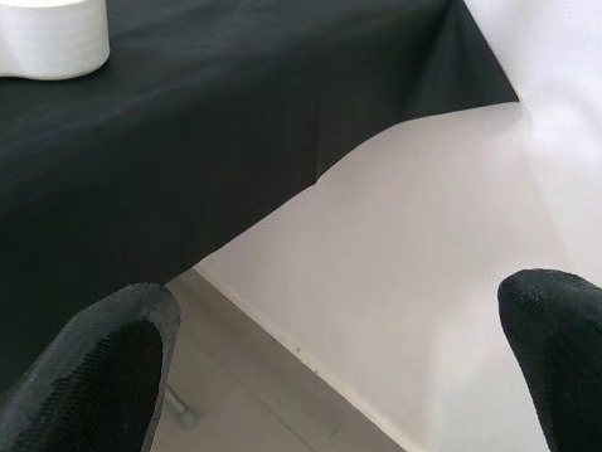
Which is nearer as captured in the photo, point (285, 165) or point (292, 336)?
point (285, 165)

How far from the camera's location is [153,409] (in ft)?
0.282

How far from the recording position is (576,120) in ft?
1.460

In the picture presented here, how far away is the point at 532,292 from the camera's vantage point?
0.091m

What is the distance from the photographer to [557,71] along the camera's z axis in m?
0.438

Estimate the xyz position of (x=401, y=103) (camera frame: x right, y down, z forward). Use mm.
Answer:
(90, -109, 460)

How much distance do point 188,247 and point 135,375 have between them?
0.264 m

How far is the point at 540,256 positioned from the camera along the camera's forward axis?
0.523 m

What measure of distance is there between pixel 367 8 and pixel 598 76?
0.200 m

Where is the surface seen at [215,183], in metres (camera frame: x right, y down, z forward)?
(-0.055, -0.027, 0.328)

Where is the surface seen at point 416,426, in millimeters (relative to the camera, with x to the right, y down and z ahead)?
(188, 330, 817)

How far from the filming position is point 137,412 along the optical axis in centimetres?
7.9

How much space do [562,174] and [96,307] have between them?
1.591 ft

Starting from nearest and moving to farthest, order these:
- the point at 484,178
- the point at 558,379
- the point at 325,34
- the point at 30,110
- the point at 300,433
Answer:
the point at 558,379
the point at 30,110
the point at 325,34
the point at 484,178
the point at 300,433

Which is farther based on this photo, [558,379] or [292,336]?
[292,336]

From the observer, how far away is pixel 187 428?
83.6 cm

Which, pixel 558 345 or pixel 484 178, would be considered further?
pixel 484 178

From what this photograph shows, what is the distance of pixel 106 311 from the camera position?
0.260 feet

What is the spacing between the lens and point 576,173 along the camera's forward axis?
0.464m

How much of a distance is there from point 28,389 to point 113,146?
21.4 centimetres

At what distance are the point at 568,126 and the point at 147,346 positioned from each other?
1.529 ft

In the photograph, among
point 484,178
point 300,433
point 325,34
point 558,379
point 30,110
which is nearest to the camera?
point 558,379

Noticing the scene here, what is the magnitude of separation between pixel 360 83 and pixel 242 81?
0.125 m
